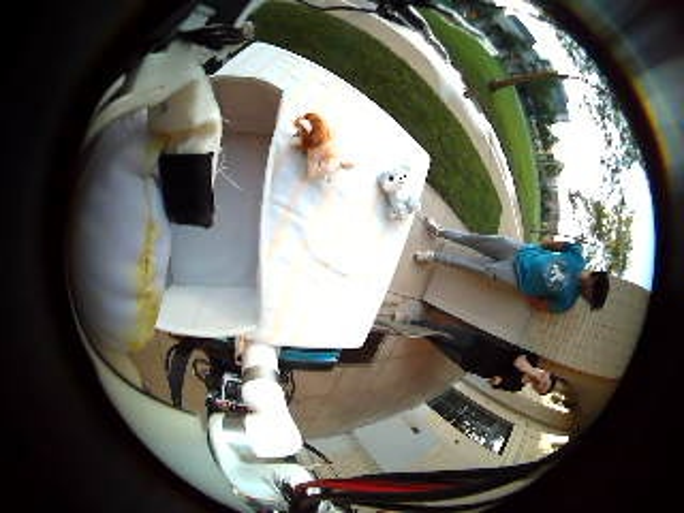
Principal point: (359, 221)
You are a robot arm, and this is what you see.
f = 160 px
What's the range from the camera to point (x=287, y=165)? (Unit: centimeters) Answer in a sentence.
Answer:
Along the camera's viewing axis, point (x=287, y=165) is 31.2 cm out.
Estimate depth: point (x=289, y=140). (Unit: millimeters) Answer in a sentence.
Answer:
From the lens, point (x=289, y=140) is about 305 mm away.
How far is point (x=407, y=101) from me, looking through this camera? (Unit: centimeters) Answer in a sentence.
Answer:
In camera coordinates, point (x=407, y=101) has a depth of 136.6 cm.
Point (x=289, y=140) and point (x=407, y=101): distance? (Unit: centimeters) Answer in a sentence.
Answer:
A string stretched from point (x=289, y=140) to point (x=407, y=101) would measure 176.5 cm.
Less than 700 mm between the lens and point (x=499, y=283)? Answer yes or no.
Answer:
no
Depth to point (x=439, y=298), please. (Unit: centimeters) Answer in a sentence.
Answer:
Point (x=439, y=298) sits 157.4 cm from the camera.
